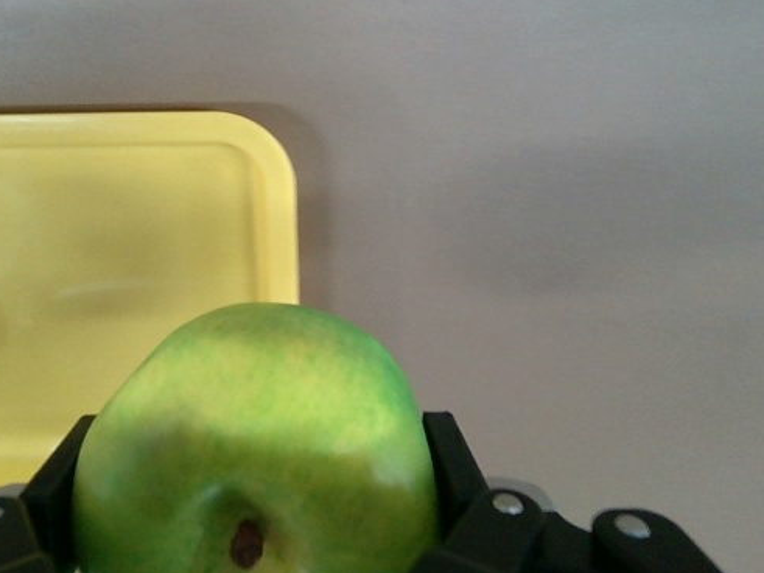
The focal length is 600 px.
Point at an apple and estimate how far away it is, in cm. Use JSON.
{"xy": [260, 453], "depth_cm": 11.4}
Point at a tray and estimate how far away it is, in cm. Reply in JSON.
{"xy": [14, 256], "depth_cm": 34.0}
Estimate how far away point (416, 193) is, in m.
0.32
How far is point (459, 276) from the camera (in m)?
0.34
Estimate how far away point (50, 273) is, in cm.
34.3
